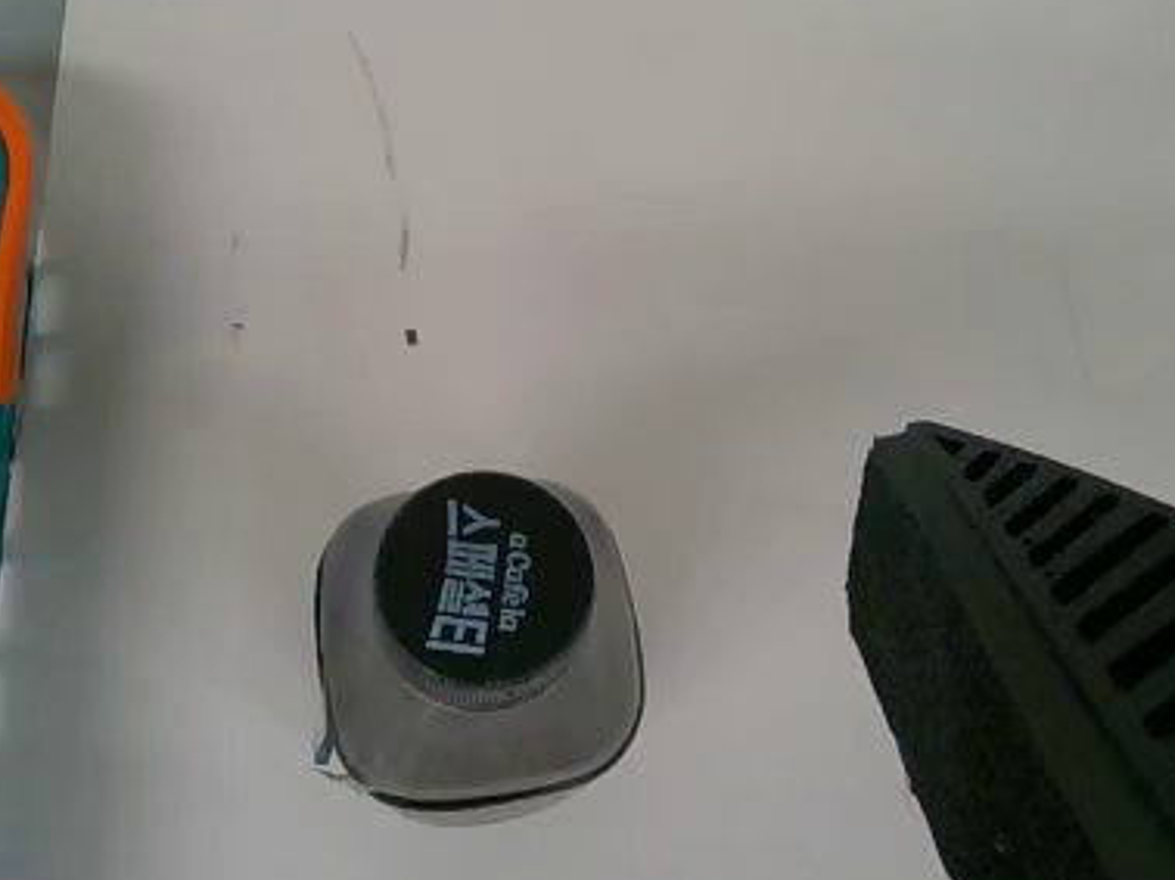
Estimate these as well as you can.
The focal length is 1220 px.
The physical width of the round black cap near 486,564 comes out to 3.7 cm.
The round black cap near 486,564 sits 21.0 cm from the camera.
